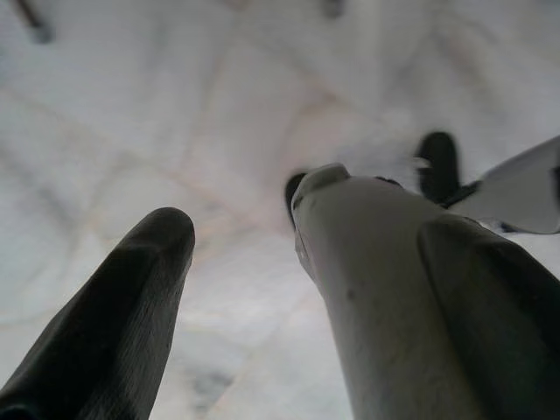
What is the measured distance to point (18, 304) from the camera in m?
0.639

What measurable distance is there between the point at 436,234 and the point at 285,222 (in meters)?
0.512

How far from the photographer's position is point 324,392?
65.8 centimetres

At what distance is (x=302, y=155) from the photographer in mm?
580

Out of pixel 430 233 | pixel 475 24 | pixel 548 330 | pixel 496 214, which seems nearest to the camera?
pixel 548 330

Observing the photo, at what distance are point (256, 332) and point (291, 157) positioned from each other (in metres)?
0.317

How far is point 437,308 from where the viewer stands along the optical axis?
0.307 ft

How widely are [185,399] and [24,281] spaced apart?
0.361 metres

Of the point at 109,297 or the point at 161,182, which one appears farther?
the point at 161,182

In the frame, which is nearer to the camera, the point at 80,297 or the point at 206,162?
the point at 80,297

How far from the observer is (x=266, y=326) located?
2.089 feet

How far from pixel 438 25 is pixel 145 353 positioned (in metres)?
0.625

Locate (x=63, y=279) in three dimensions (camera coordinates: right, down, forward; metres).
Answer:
(-0.390, 0.126, 0.630)

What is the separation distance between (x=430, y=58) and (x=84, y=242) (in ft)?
2.118

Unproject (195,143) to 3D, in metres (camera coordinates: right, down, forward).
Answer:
(-0.142, -0.106, 0.583)

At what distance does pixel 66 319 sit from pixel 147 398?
1.01 inches

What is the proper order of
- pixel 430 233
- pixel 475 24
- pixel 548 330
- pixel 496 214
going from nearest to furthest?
pixel 548 330 < pixel 430 233 < pixel 496 214 < pixel 475 24

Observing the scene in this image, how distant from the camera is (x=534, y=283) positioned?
6.6 centimetres

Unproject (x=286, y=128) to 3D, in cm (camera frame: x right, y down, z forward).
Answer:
(0.6, -12.9, 57.4)

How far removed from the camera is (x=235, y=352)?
647mm

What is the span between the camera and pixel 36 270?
0.628m

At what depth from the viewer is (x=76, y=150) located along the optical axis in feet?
1.932
